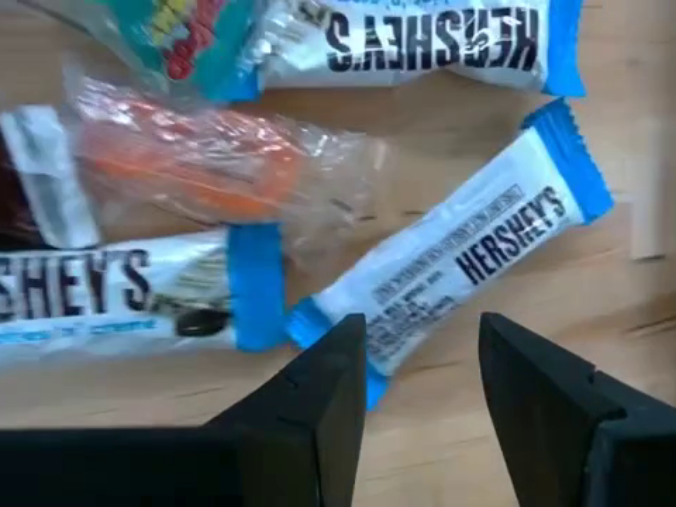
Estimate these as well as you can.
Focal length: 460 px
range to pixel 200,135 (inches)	4
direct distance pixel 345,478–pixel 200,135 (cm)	8
